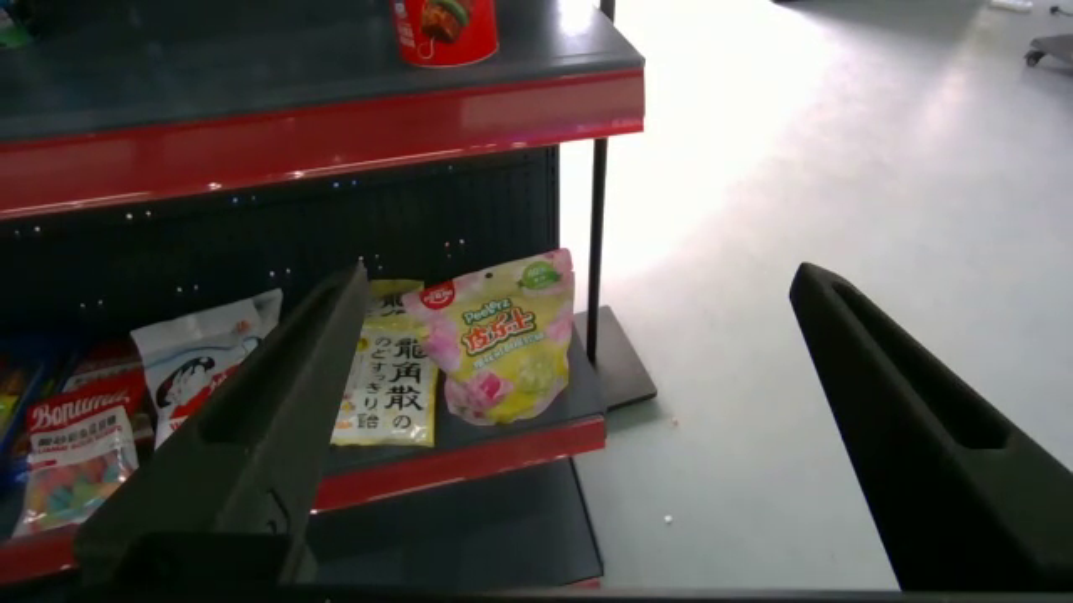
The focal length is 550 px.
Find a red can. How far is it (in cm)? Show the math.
Position in the image: (445, 27)
Endpoints: (398, 33), (497, 33)
Apparent size = 497 - 398 = 99 px
Physical size ≈ 6.2 cm
Distance = focal length · physical size / apparent size = 550 · 6.2 / 99 = 34.4 cm
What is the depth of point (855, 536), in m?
1.161
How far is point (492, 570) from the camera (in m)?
0.941
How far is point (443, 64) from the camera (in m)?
0.346
